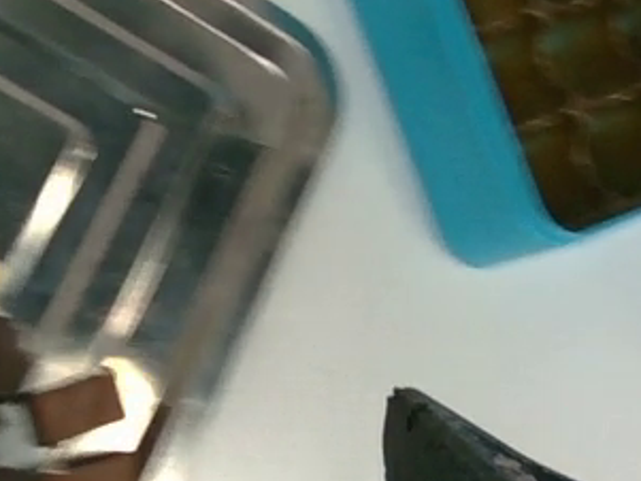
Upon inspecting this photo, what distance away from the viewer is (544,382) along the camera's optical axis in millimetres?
423

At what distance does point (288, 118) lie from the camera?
1.275 feet

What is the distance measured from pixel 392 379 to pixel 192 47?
0.522ft

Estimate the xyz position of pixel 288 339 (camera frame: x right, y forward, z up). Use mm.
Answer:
(-14, 371, -40)

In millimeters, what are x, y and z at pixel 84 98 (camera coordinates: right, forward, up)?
(-92, 351, 55)

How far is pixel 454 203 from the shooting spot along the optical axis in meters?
0.392

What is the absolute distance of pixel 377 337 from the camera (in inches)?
15.34

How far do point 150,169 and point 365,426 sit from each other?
135 millimetres

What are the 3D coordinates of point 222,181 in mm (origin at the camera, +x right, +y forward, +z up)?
(-40, 370, 23)

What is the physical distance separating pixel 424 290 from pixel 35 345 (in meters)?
0.168

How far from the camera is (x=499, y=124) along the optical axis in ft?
1.181

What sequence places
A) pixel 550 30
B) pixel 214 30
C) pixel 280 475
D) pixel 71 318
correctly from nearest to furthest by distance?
pixel 71 318 → pixel 280 475 → pixel 214 30 → pixel 550 30

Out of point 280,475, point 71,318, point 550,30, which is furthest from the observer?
point 550,30

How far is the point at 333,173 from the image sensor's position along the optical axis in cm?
39.6

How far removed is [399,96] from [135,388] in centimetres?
16.7

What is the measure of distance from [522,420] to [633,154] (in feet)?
0.397

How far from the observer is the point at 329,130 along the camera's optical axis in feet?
1.274

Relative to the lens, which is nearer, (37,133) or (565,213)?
(37,133)

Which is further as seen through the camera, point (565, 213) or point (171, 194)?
point (565, 213)

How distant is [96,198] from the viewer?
34.5 cm

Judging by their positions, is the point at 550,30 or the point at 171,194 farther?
the point at 550,30

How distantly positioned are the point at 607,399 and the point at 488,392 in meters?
0.063

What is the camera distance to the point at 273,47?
0.388m
